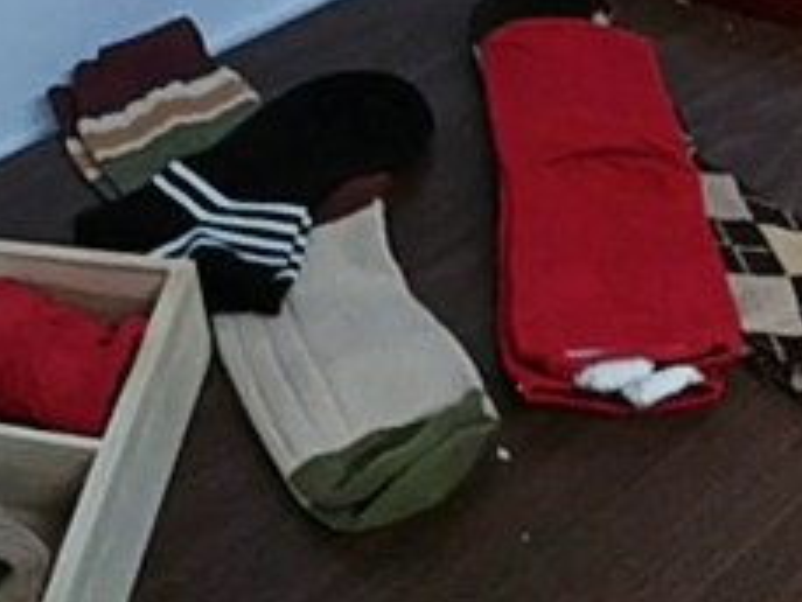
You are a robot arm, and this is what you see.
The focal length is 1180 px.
Judging by the image, how wide do you think the red sock seen at column 618, row 320 is (mm)? Leave out the unit.
Answer: 82
